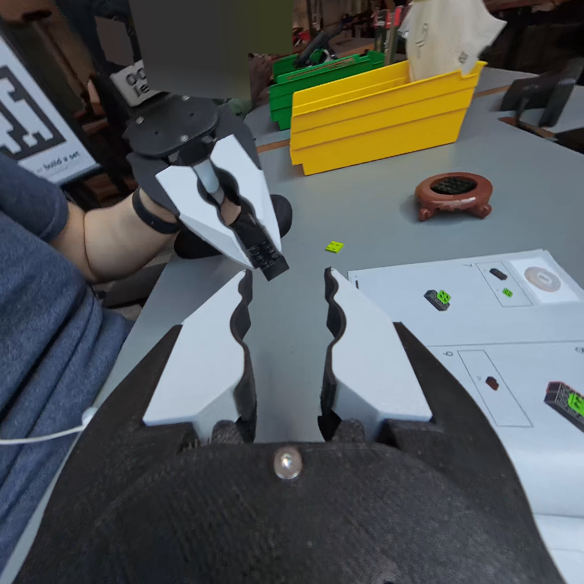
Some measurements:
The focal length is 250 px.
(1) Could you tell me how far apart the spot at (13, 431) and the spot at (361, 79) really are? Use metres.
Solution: 0.725 m
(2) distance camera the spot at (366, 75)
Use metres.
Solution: 0.506 m
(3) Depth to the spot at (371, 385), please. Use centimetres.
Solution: 7.0 cm
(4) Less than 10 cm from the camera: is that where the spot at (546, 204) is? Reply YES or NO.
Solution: NO
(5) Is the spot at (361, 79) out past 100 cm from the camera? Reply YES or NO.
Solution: NO
